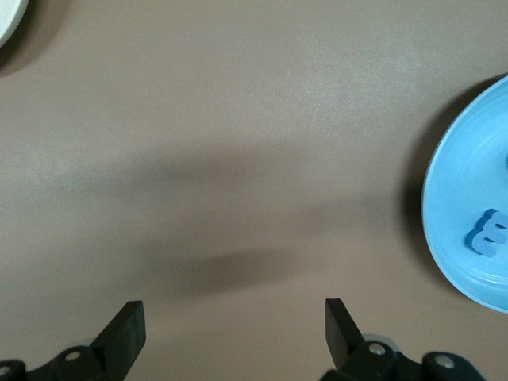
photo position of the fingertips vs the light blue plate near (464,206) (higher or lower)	lower
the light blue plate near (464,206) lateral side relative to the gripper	right
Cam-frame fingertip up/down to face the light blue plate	up
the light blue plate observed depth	24.8 cm
